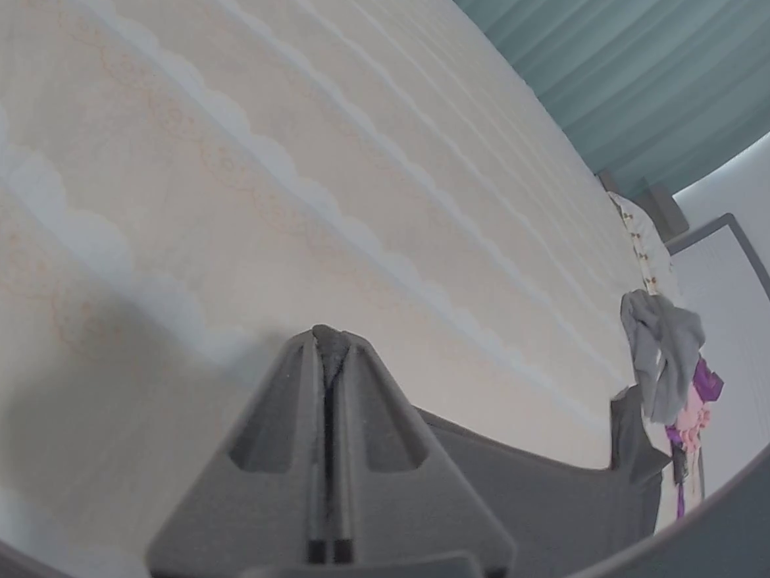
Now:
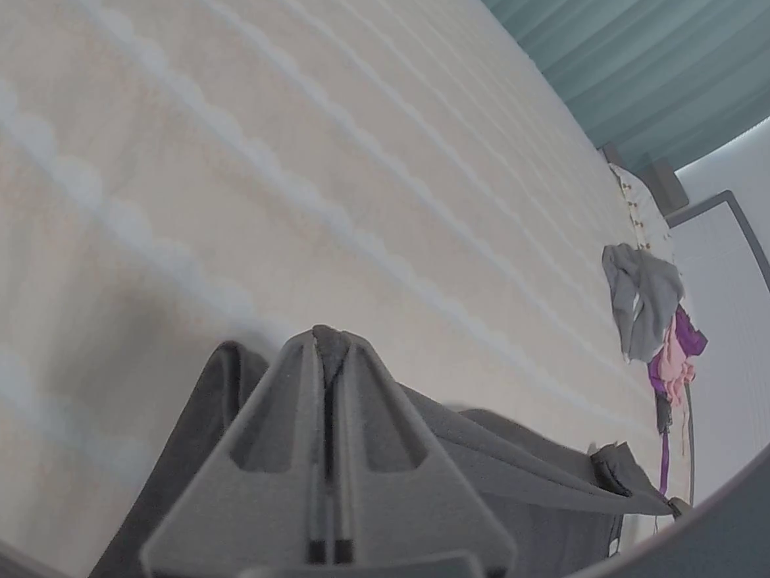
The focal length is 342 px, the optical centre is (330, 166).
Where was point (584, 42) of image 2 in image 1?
[581, 65]
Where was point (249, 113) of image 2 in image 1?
[144, 218]
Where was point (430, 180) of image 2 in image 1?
[445, 278]
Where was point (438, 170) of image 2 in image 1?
[454, 259]
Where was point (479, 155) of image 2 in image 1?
[499, 220]
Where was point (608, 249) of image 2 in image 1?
[625, 300]
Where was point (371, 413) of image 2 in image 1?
on the gripper
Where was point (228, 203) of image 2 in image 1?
[92, 409]
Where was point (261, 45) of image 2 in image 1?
[185, 87]
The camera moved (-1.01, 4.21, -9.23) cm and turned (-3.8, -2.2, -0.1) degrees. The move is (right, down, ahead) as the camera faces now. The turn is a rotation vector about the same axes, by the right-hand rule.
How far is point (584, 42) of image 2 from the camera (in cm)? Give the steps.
Same point in image 1: (581, 65)
Lens distortion: too large to triangulate
Depth ~ 121.9 cm
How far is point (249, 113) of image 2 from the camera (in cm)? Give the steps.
Same point in image 1: (144, 218)
Lens distortion: too large to triangulate
Depth ~ 20.2 cm
